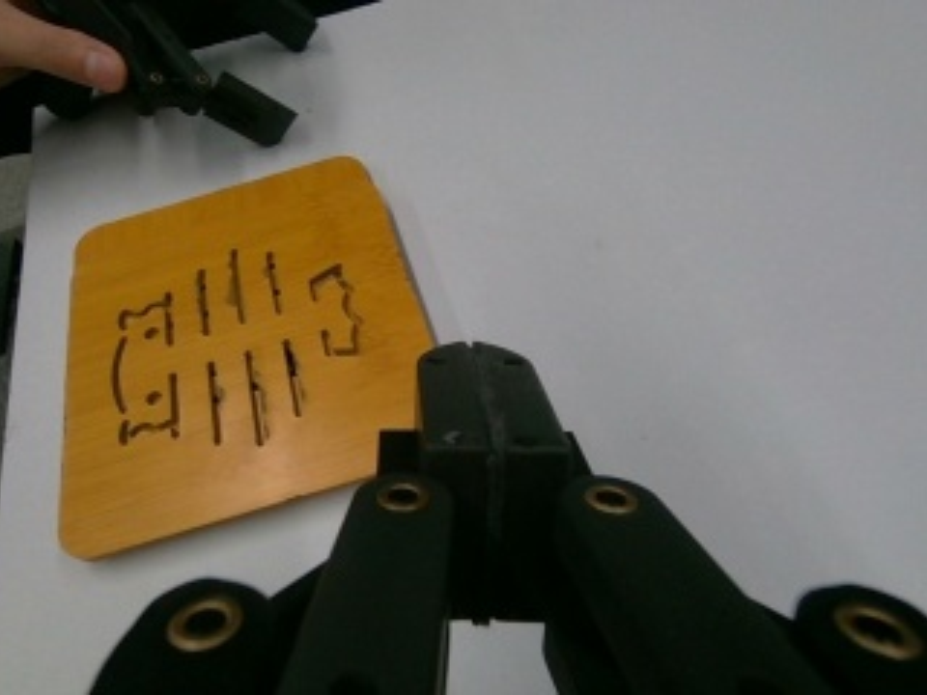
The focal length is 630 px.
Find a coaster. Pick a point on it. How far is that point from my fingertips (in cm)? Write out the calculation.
Where the fingertips would meet: pixel (455, 384), depth ≈ 11.2 cm
Coaster: pixel (250, 334), depth ≈ 24.6 cm
Ahead = object depth − fingertip depth = 24.6 − 11.2 = 13.4 cm
Right of the fingertips ≈ -6.9 cm
Down from the fingertips ≈ -1.2 cm
Total distance = √(ahead² + right² + down²) = √(13.4² + (-6.9)² + (-1.2)²) = 15.1 cm
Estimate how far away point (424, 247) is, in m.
0.28
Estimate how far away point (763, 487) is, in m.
0.20
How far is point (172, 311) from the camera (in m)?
0.26
